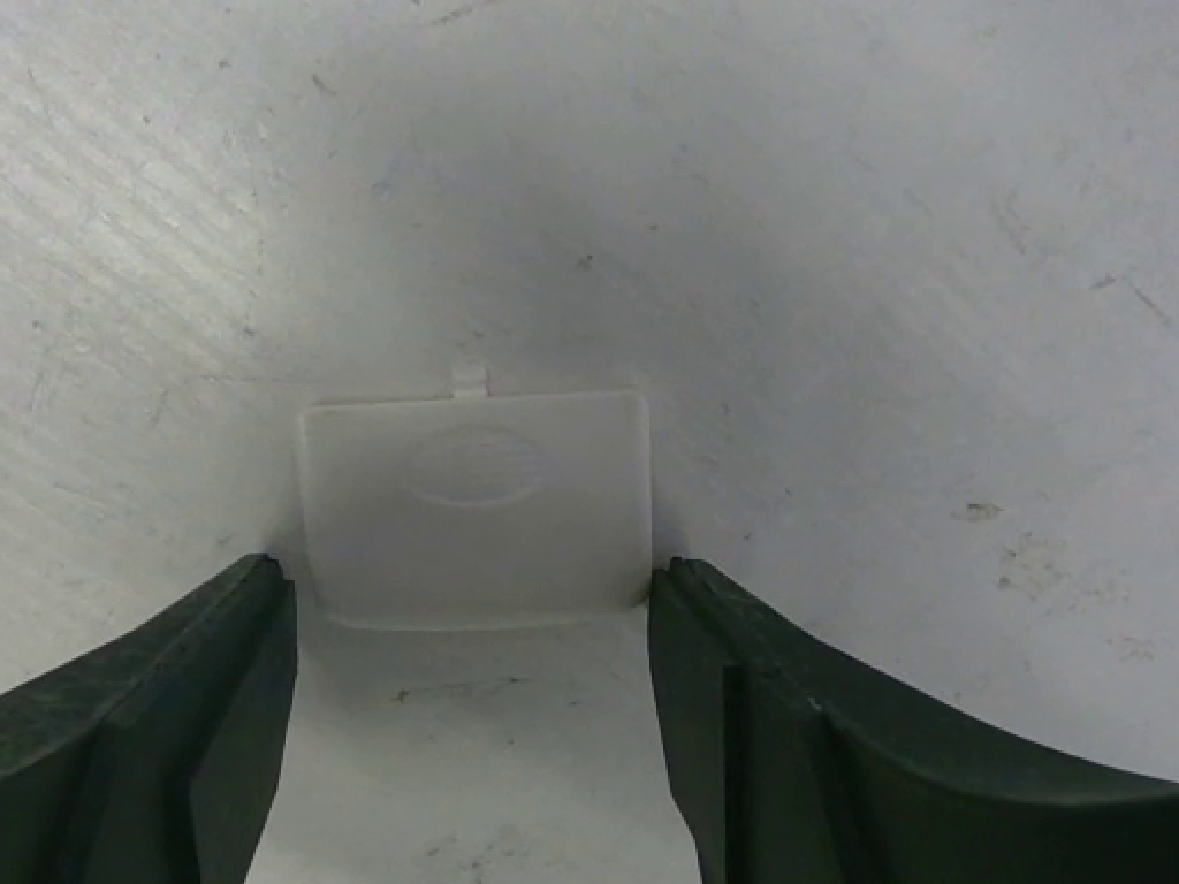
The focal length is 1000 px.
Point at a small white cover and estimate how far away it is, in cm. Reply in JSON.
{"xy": [473, 493], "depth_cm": 14.4}
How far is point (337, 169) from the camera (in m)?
0.13
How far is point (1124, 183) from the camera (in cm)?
12.8
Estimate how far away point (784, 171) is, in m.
0.13
